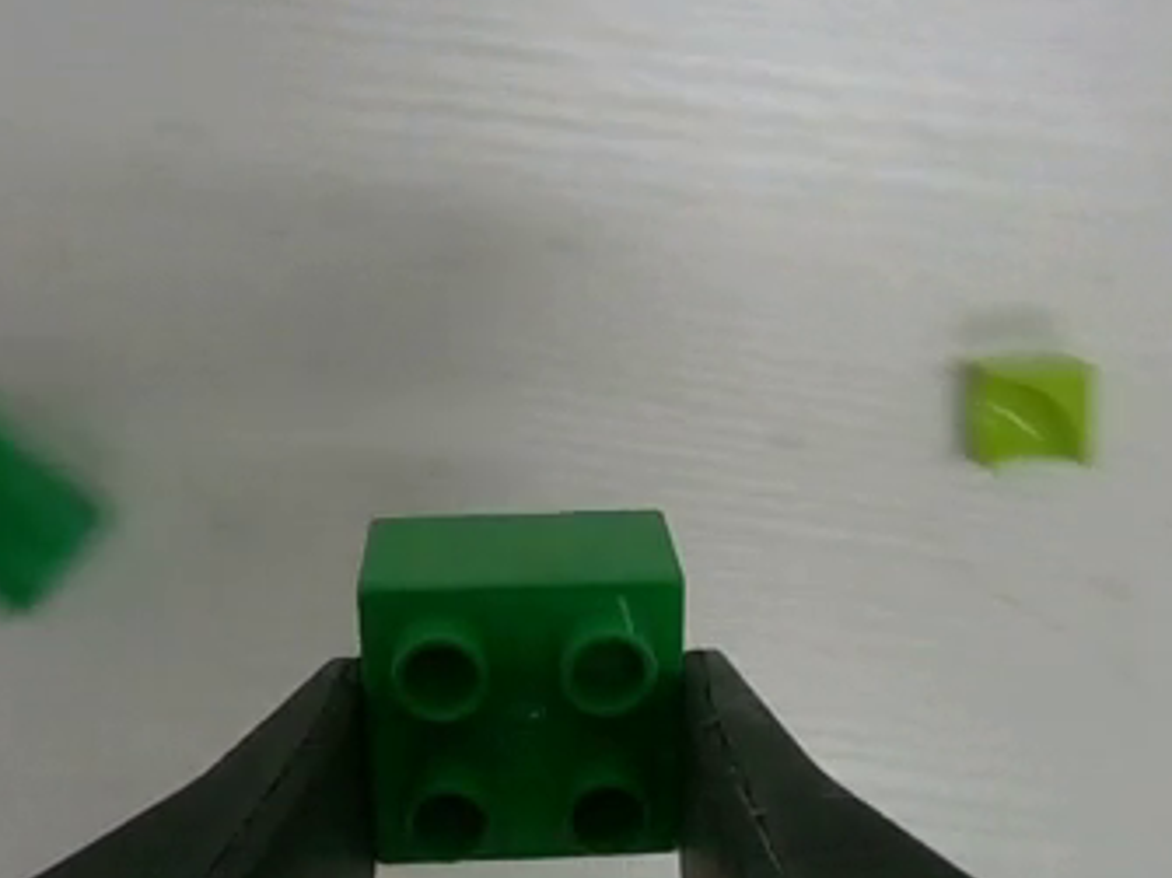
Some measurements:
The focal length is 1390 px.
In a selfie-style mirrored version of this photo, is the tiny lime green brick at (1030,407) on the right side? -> no
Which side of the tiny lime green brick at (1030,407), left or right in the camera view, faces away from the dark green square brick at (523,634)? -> right
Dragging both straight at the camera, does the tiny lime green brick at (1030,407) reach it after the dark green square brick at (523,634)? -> yes
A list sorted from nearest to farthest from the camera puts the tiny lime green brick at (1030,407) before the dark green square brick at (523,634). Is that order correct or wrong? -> wrong
